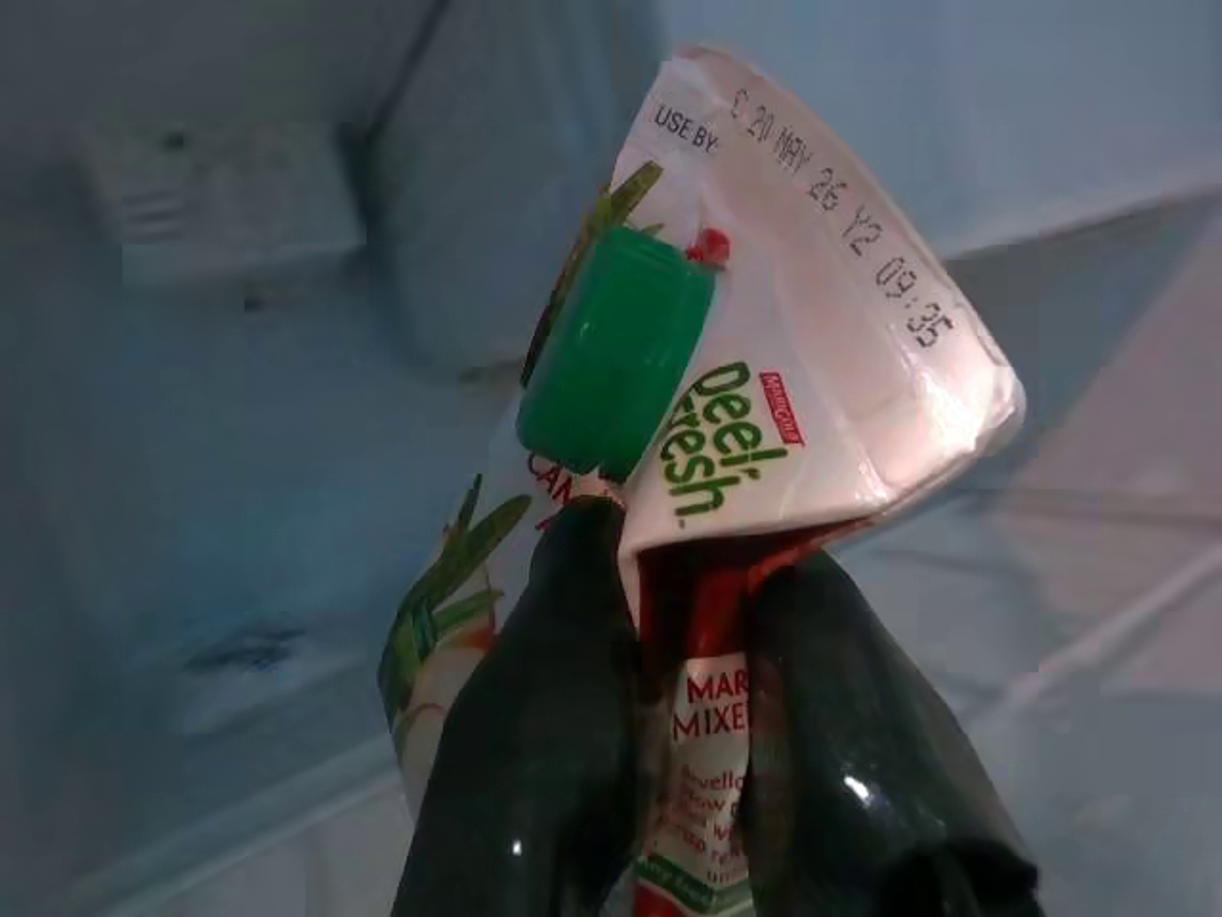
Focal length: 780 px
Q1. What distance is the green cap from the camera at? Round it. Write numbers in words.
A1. three inches

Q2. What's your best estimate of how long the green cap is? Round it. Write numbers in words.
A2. one inch

